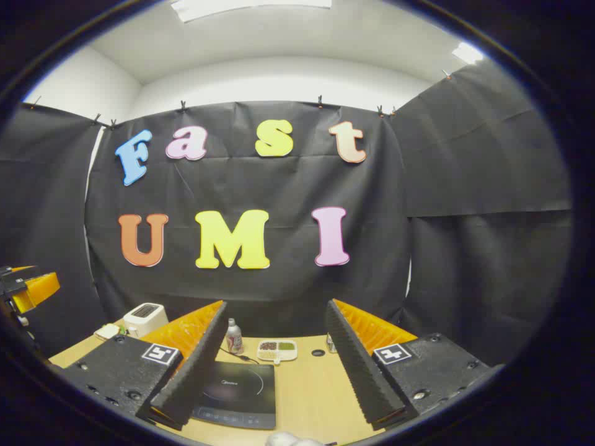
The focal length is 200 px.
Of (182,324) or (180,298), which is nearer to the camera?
(182,324)

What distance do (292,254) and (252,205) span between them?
30.6cm

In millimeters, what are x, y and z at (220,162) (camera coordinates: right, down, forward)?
(-363, -337, 879)

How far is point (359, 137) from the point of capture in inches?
38.96

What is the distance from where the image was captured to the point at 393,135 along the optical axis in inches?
39.10

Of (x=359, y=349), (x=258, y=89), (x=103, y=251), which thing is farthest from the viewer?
(x=258, y=89)

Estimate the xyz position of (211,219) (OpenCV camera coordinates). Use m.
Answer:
(-0.380, -0.019, 0.832)

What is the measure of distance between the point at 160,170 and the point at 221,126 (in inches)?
16.74

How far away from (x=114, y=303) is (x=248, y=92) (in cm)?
172.2

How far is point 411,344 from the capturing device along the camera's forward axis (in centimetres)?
6.8

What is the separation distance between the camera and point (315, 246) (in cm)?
87.3

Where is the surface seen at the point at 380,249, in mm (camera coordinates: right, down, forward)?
(403, 139, 894)

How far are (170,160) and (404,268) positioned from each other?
4.466ft

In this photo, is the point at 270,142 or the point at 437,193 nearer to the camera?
the point at 437,193

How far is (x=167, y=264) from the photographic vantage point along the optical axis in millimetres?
772

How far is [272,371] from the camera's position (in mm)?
466

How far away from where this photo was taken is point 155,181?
814 mm

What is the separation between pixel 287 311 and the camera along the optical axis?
2.733 feet

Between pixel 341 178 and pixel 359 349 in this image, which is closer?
pixel 359 349

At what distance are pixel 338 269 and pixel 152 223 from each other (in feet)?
3.035

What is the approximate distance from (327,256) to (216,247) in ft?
1.606

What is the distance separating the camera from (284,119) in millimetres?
974

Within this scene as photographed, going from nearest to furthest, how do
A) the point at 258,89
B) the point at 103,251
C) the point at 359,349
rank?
1. the point at 359,349
2. the point at 103,251
3. the point at 258,89
